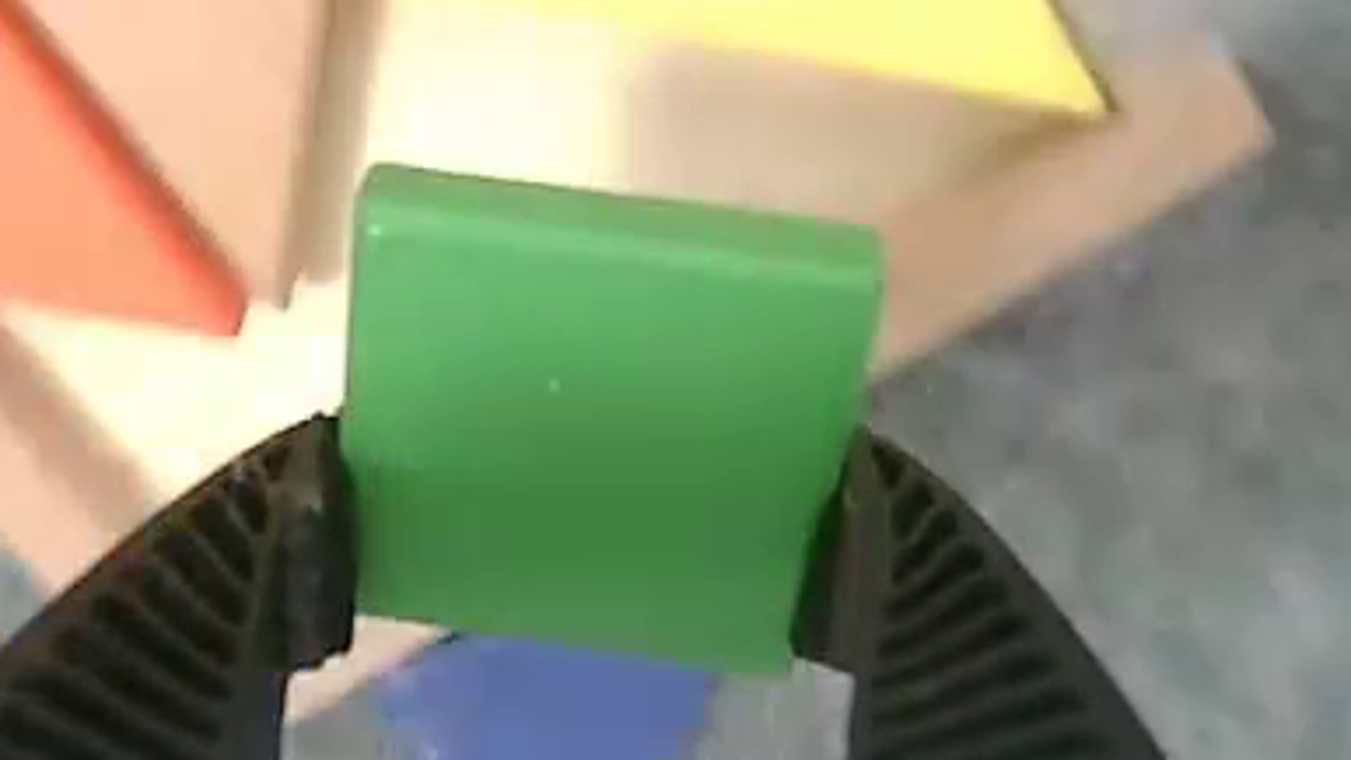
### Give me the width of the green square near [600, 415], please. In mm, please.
Edge to edge, the green square near [600, 415] spans 36 mm.

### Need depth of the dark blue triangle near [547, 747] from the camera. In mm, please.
In camera coordinates, the dark blue triangle near [547, 747] has a depth of 169 mm.

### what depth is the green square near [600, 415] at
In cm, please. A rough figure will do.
The green square near [600, 415] is at a depth of 12 cm.

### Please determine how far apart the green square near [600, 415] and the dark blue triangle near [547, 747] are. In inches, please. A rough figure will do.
A straight line from the green square near [600, 415] to the dark blue triangle near [547, 747] would be 3 in long.

